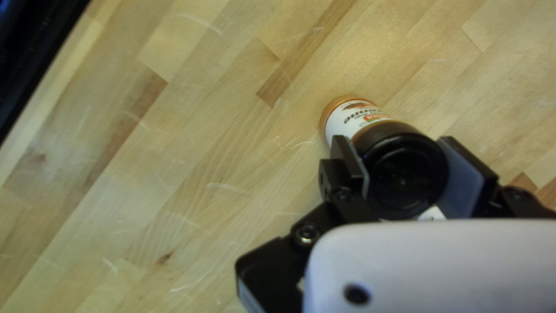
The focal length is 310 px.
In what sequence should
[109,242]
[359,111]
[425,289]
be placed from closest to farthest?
[425,289] → [359,111] → [109,242]

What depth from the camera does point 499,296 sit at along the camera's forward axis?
0.062 m

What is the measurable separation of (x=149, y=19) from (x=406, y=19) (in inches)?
7.34

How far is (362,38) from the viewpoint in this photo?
0.748 feet

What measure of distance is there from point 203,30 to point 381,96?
0.476 ft

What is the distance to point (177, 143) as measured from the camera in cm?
24.9

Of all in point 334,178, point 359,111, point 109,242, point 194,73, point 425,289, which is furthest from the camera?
point 109,242

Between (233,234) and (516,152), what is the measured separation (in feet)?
0.854

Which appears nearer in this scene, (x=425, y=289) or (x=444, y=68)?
(x=425, y=289)

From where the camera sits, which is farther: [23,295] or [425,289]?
[23,295]

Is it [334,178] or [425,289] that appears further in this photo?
[334,178]

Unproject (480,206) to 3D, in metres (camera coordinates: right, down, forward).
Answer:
(0.082, 0.021, 0.121)

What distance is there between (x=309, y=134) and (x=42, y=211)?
9.38 inches

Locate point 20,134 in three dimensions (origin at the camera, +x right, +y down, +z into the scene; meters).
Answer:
(-0.199, -0.014, 0.240)

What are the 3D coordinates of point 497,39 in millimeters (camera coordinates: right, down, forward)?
(171, -86, 233)

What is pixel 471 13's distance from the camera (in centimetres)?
22.5

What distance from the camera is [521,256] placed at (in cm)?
7.1

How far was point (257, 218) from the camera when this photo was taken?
0.908 feet

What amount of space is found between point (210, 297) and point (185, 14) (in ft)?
0.847

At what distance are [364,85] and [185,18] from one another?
0.143 metres

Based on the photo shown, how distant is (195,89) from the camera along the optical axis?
0.235m

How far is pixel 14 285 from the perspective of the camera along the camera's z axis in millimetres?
288

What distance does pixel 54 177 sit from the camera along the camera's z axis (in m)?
0.254
